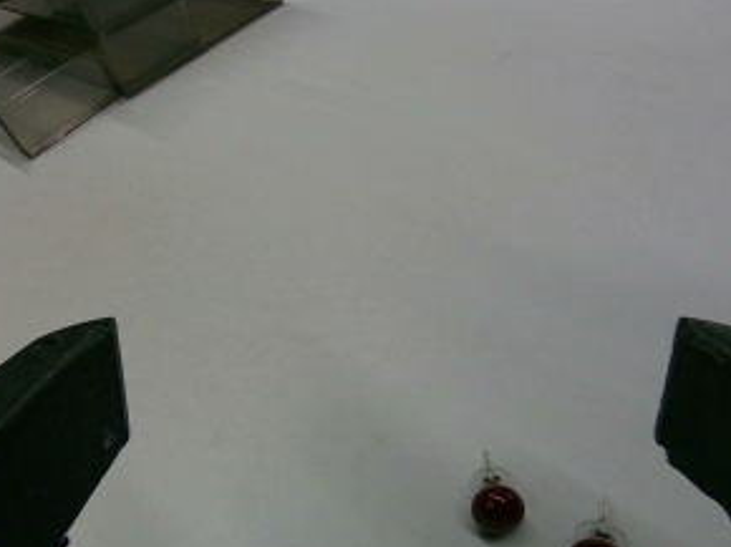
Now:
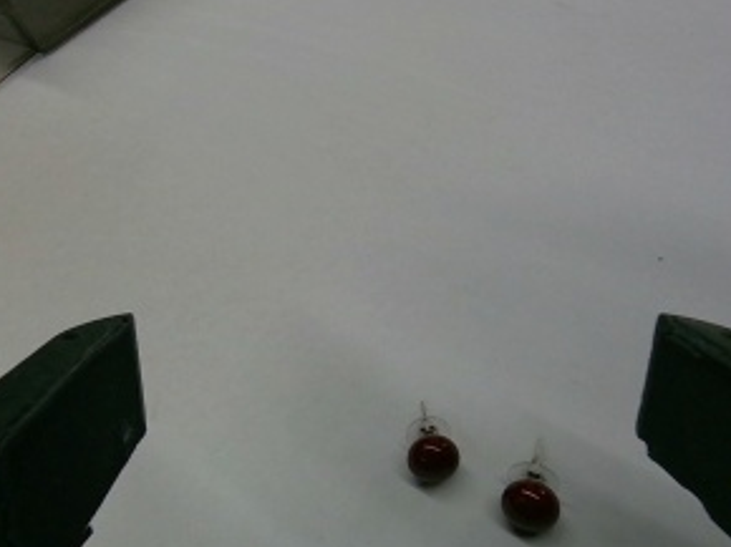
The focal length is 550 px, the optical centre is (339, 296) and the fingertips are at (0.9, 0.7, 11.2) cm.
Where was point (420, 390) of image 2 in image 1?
[480, 441]
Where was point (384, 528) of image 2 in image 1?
out of view
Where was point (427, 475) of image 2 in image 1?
[491, 525]
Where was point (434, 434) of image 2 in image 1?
[498, 485]
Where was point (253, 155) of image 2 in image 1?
[317, 200]
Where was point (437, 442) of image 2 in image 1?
[502, 492]
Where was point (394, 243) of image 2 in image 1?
[455, 294]
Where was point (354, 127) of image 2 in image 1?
[416, 180]
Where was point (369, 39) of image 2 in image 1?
[434, 98]
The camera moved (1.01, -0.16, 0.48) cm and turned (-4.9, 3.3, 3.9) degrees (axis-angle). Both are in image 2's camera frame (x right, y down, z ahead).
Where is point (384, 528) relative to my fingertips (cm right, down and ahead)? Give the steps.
In image 1: out of view, so can't triangulate
Estimated depth ≈ 12.1 cm
Right of the camera = (x - centre x) * depth / focal length = (384 - 339) * 12.1 / 550 = 1.0 cm
Down from the camera = (y - centre y) * depth / focal length = (528 - 296) * 12.1 / 550 = 5.1 cm
Offset = (right, down, depth) - fingertips = (1.0, 5.1, 12.1) - (0.9, 0.7, 11.2) = (0.1, 4.4, 0.9) cm
Between the fingers? no
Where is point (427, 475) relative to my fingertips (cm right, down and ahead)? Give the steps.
In image 1: (491, 525)
Lens distortion: small
Without the rotation = (491, 525) rotated by (4.9, -3.3, -3.9) degrees = (466, 460)
Disparity in x = 466 - 427 = 39 px
Pixels from centre = 466 - 339 = 127 px
Depth = (focal length * move right - pixels from centre * move ahead) / disparity = (550 * 1.01 - 127 * 0.48) / 39 = (555.5 - 60.96) / 39 = 494.54 / 39 = 12.7 cm
Right of the camera = (x - centre x) * depth / focal length = (427 - 339) * 12.7 / 550 = 2.0 cm
Down from the camera = (y - centre y) * depth / focal length = (475 - 296) * 12.7 / 550 = 4.1 cm
Offset = (right, down, depth) - fingertips = (2.0, 4.1, 12.7) - (0.9, 0.7, 11.2) = (1.1, 3.4, 1.5) cm
Between the fingers? no
